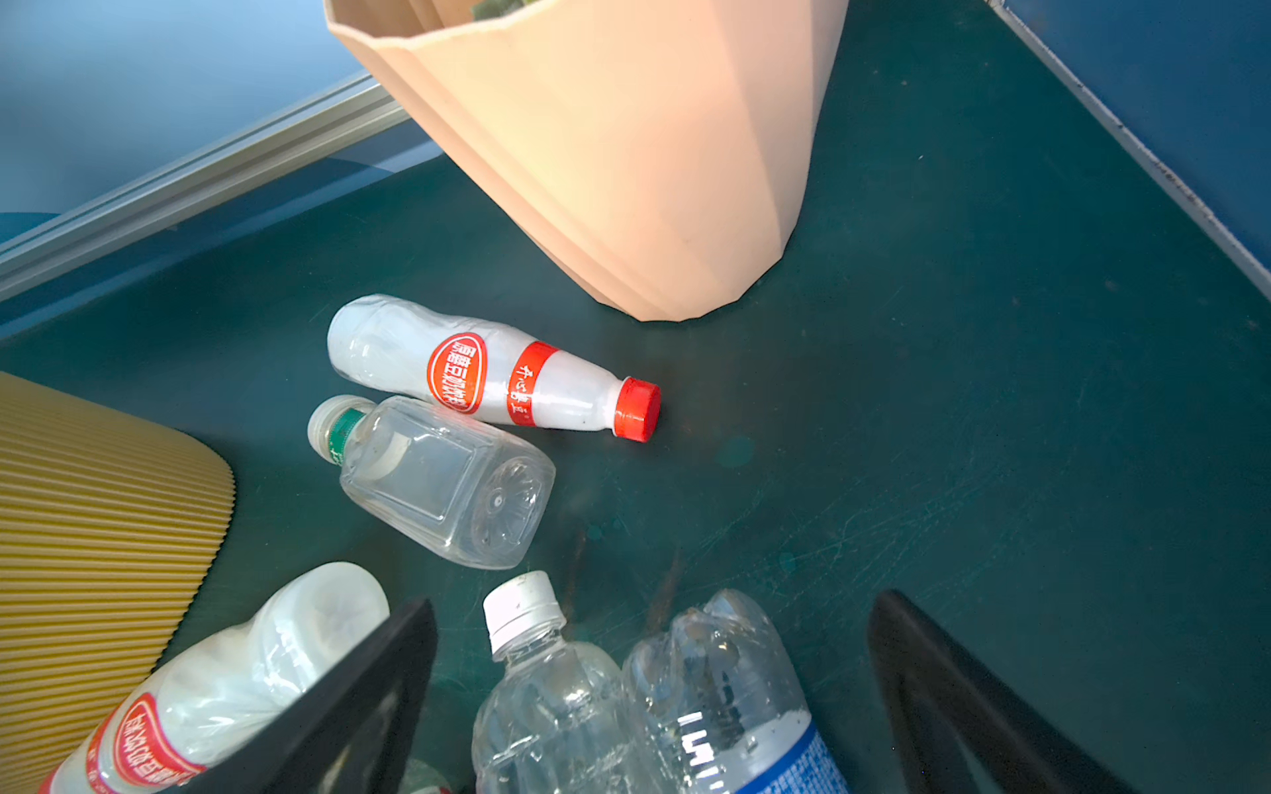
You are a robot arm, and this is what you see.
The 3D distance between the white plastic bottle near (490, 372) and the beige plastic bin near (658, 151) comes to fourteen centimetres.
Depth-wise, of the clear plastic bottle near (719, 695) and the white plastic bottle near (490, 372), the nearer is the clear plastic bottle.
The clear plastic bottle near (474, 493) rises six centimetres from the tabletop.
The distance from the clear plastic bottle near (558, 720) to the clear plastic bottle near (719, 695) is six centimetres.
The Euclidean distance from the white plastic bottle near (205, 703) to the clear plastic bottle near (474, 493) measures fifteen centimetres.
